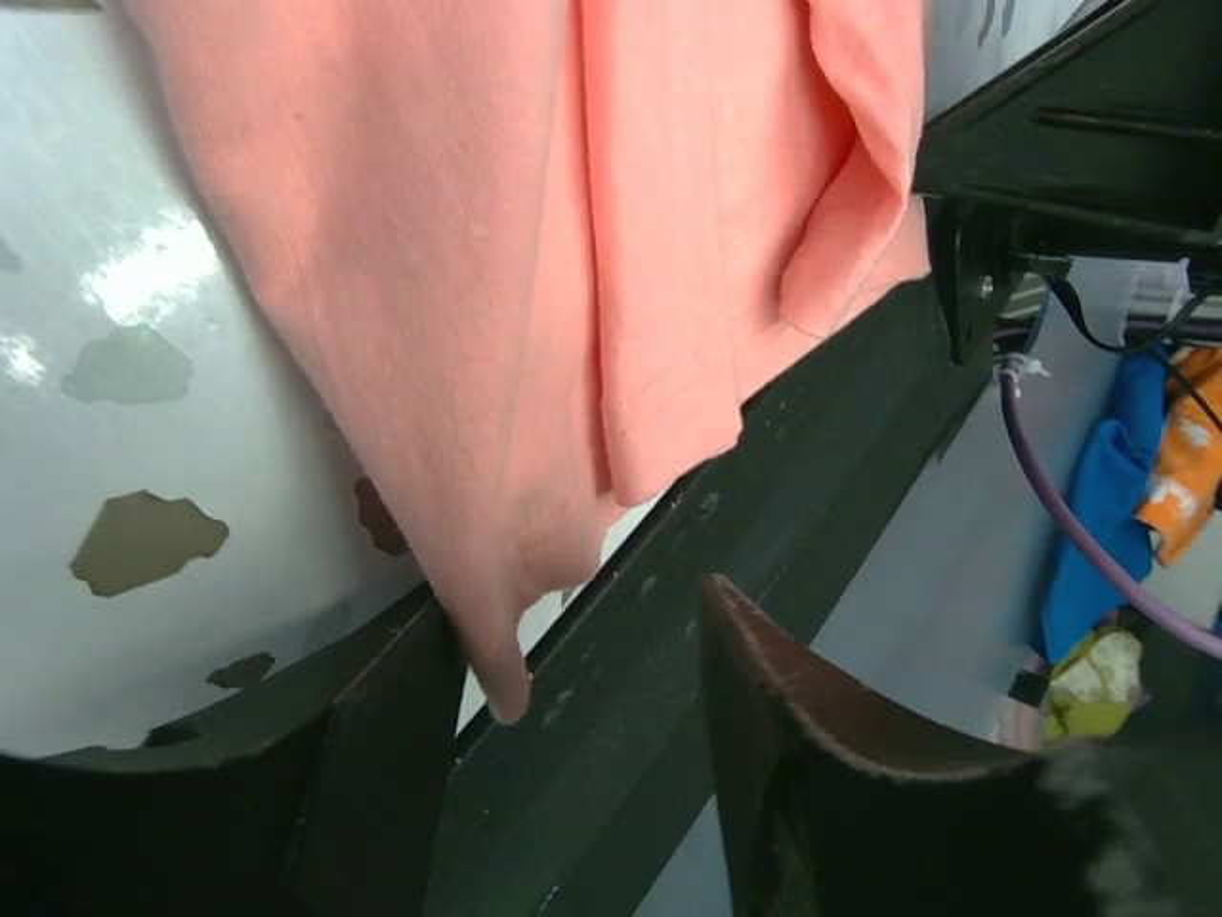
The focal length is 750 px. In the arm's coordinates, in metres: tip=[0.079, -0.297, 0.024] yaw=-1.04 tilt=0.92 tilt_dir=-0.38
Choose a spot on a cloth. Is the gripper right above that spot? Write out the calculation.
Cloth: at (537, 230)
Where the gripper would land: (557, 575)
Error right in the image: about -0.015 m
Error up in the image: about 0.068 m
Image right, in the arm's axes = (cos(yaw), sin(yaw)) = (cos(-1.04), sin(-1.04)) = (0.506, -0.862)
Image up, in the arm's axes = (-sin(yaw), cos(yaw)) = (0.862, 0.506)
Move = error right * image right + error up * image up = -0.015 * (0.506, -0.862) + 0.068 * (0.862, 0.506) = (0.051, 0.047) m
New position = tip + move = (0.079, -0.297) + (0.051, 0.047) = (0.130, -0.250) m
Length of the move = sqrt(0.051^2 + 0.047^2) = 0.069 m
Lined up (within 0.02 m)? 0.069 >= 0.02, so no
